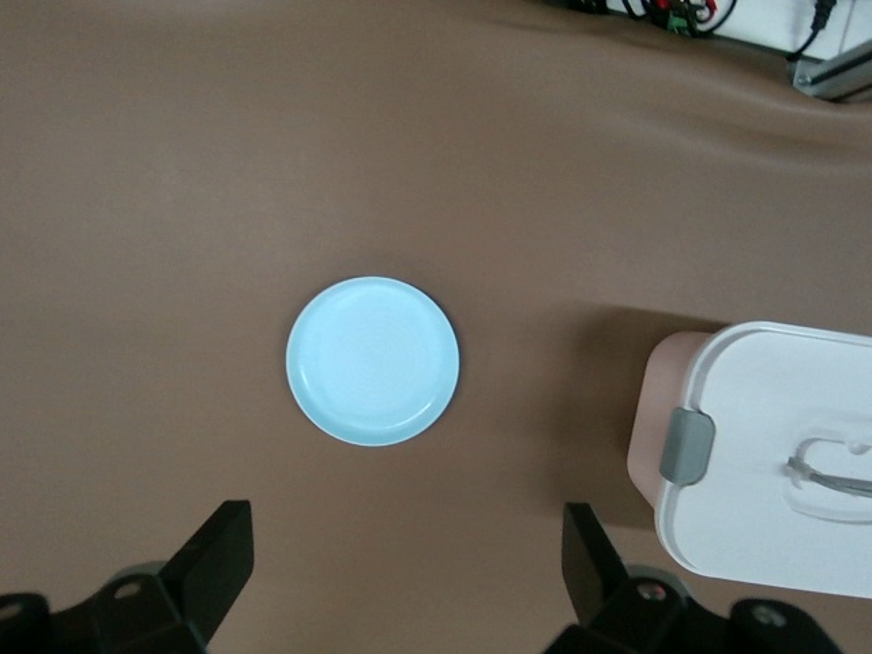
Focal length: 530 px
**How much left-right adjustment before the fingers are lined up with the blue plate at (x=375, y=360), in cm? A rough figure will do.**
6 cm left

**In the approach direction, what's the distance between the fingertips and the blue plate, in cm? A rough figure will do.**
approx. 42 cm

